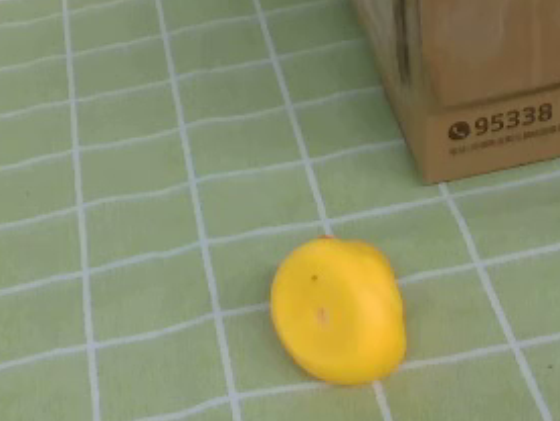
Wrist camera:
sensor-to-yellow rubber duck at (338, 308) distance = 16.6 inches
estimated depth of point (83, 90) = 23.7 inches
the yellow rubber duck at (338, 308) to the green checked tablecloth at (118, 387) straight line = 3.5 inches
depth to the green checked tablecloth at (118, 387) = 17.4 inches
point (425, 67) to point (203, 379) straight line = 5.6 inches
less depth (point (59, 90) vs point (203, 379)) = point (203, 379)
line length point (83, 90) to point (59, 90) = 0.5 inches
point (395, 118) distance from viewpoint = 21.3 inches
